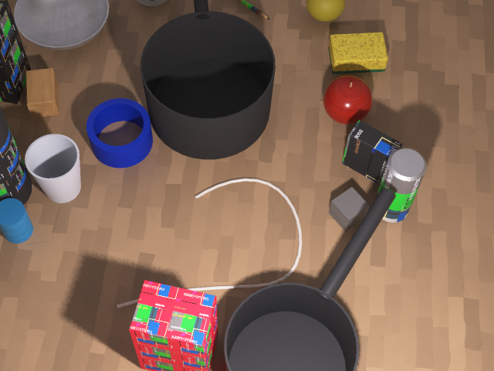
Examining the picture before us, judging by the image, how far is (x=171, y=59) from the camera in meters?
1.35

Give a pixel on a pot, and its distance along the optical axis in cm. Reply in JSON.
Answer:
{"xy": [208, 83], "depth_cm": 135.8}

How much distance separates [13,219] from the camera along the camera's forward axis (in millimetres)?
1171

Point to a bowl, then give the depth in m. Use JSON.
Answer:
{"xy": [60, 22], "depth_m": 1.413}

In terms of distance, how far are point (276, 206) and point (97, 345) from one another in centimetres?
33.0

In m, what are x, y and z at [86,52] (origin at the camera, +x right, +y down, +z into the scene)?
(-0.266, -0.221, 1.389)

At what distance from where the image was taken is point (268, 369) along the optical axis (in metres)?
1.13

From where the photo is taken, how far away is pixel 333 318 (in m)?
1.12

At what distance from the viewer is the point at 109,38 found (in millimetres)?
1404

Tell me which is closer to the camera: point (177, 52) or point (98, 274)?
point (98, 274)

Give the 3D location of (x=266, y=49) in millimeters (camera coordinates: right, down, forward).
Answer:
(30, -207, 1273)

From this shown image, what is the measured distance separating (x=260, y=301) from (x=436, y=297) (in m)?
0.26

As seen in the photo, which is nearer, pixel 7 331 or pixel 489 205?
pixel 7 331

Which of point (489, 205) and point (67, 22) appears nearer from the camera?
point (489, 205)

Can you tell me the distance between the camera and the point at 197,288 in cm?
118.5

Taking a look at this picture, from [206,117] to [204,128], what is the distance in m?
0.12

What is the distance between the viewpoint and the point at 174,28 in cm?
129.4

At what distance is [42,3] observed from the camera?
4.659ft

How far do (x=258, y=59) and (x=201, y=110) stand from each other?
120 millimetres
